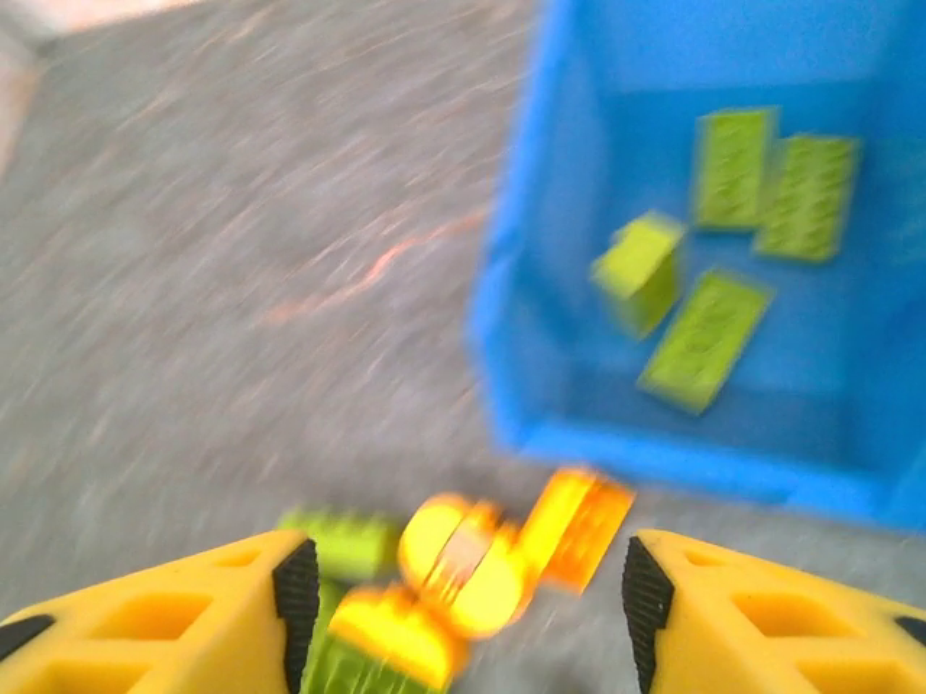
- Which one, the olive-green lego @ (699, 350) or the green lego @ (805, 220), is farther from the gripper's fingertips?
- the green lego
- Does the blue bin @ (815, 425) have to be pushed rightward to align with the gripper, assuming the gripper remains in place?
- no
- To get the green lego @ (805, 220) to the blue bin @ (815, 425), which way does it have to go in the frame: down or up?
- down
